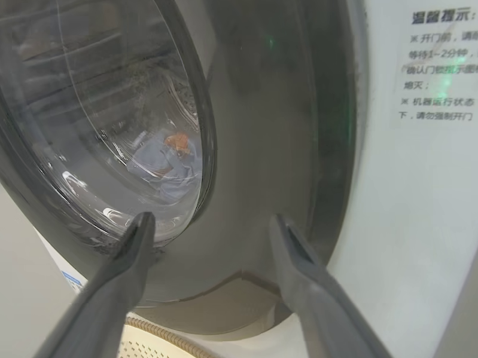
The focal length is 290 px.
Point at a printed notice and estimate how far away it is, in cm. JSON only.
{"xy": [446, 44], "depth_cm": 11.1}
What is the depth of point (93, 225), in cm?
35.0
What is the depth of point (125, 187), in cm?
37.6
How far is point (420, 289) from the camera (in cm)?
16.6
